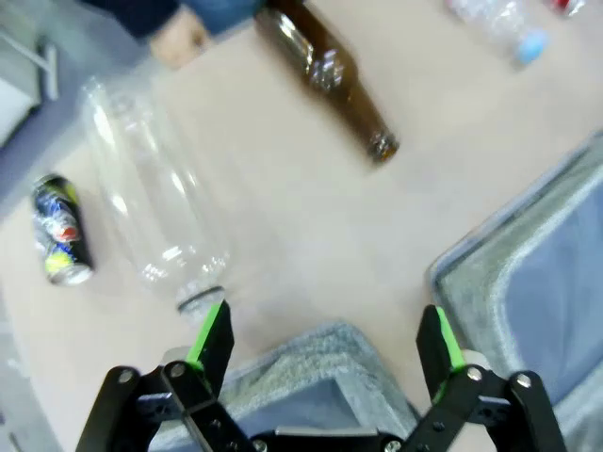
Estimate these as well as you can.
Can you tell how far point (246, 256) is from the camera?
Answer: The estimated depth of point (246, 256) from the camera is 11.7 inches.
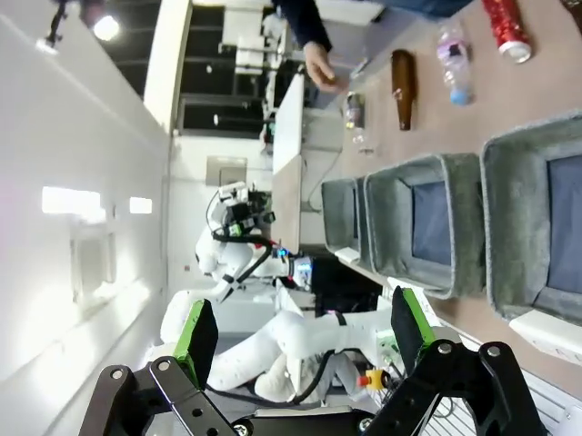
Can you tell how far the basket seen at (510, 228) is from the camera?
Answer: The estimated depth of the basket seen at (510, 228) from the camera is 14.2 inches.
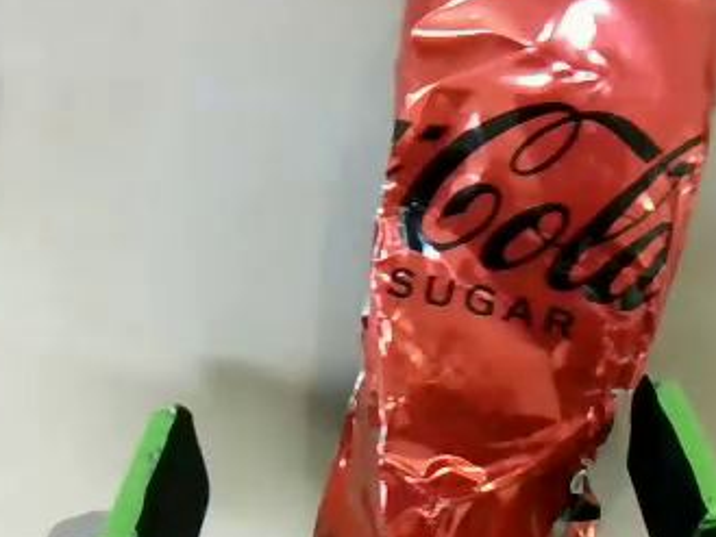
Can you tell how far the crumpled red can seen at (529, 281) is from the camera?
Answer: The estimated depth of the crumpled red can seen at (529, 281) from the camera is 4.2 inches.
